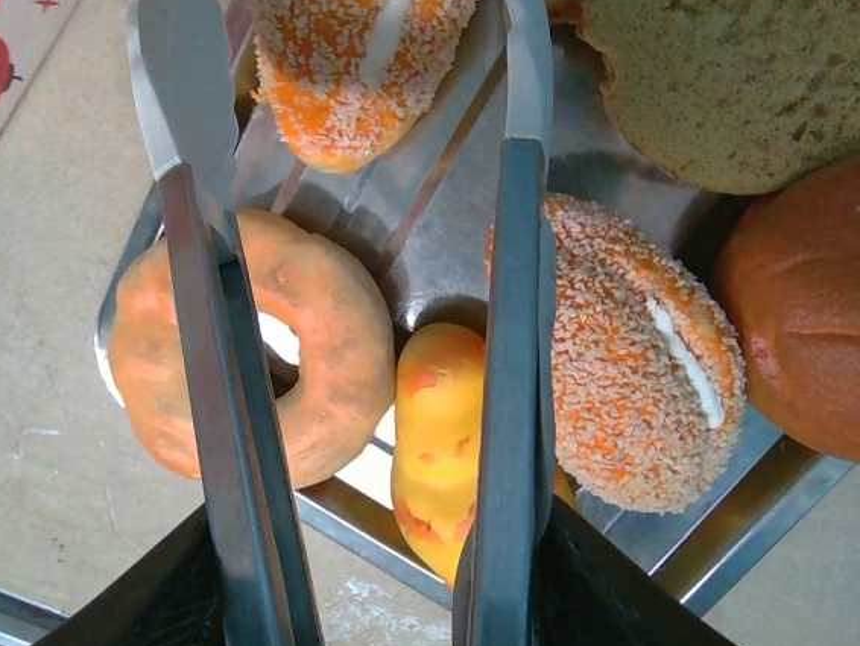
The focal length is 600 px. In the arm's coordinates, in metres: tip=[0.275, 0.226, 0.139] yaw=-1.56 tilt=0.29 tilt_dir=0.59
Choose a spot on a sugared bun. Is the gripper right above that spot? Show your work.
Sugared bun: pixel (351, 52)
Spot straight below the gripper: (437, 338)
Offset right in the picture ≈ -0.021 m
Offset up in the picture ≈ 0.086 m
Picture right, in the arm's axes = (cos(yaw), sin(yaw)) = (cos(-1.56), sin(-1.56)) = (0.011, -1.000)
Picture up, in the arm's axes = (-sin(yaw), cos(yaw)) = (1.000, 0.011)
Move = offset right · picture right + offset up · picture up = -0.021 · (0.011, -1.000) + 0.086 · (1.000, 0.011) = (0.086, 0.022) m
Goal = tip + move = (0.275, 0.226) + (0.086, 0.022) = (0.361, 0.248) m
Length of the move = √(0.086² + 0.022²) = 0.089 m
Lined up (within 0.02 m)? 0.089 ≥ 0.02, so no
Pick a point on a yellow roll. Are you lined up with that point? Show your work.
Yellow roll: pixel (438, 433)
Spot straight below the gripper: (437, 338)
Offset right in the picture ≈ 0.001 m
Offset up in the picture ≈ -0.029 m
Picture right, in the arm's axes = (cos(yaw), sin(yaw)) = (cos(-1.56), sin(-1.56)) = (0.011, -1.000)
Picture up, in the arm's axes = (-sin(yaw), cos(yaw)) = (1.000, 0.011)
Move = offset right · picture right + offset up · picture up = 0.001 · (0.011, -1.000) + (-0.029) · (1.000, 0.011) = (-0.029, -0.001) m
Goal = tip + move = (0.275, 0.226) + (-0.029, -0.001) = (0.246, 0.225) m
Length of the move = √((-0.029)² + (-0.001)²) = 0.029 m
Lined up (within 0.02 m)? 0.029 ≥ 0.02, so no
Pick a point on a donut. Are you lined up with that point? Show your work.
Donut: pixel (330, 356)
Spot straight below the gripper: (437, 338)
Offset right in the picture ≈ -0.036 m
Offset up in the picture ≈ -0.005 m
Picture right, in the arm's axes = (cos(yaw), sin(yaw)) = (cos(-1.56), sin(-1.56)) = (0.011, -1.000)
Picture up, in the arm's axes = (-sin(yaw), cos(yaw)) = (1.000, 0.011)
Move = offset right · picture right + offset up · picture up = -0.036 · (0.011, -1.000) + (-0.005) · (1.000, 0.011) = (-0.005, 0.036) m
Goal = tip + move = (0.275, 0.226) + (-0.005, 0.036) = (0.270, 0.262) m
Length of the move = √((-0.005)² + 0.036²) = 0.036 m
Lined up (within 0.02 m)? 0.036 ≥ 0.02, so no
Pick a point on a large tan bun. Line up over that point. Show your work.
Large tan bun: pixel (724, 67)
Spot straight below the gripper: (437, 338)
Offset right in the picture ≈ 0.079 m
Offset up in the picture ≈ 0.082 m
Picture right, in the arm's axes = (cos(yaw), sin(yaw)) = (cos(-1.56), sin(-1.56)) = (0.011, -1.000)
Picture up, in the arm's axes = (-sin(yaw), cos(yaw)) = (1.000, 0.011)
Move = offset right · picture right + offset up · picture up = 0.079 · (0.011, -1.000) + 0.082 · (1.000, 0.011) = (0.083, -0.078) m
Goal = tip + move = (0.275, 0.226) + (0.083, -0.078) = (0.358, 0.148) m
Length of the move = √(0.083² + (-0.078)²) = 0.114 m
Already lined up (within 0.02 m)? 0.114 ≥ 0.02, so no
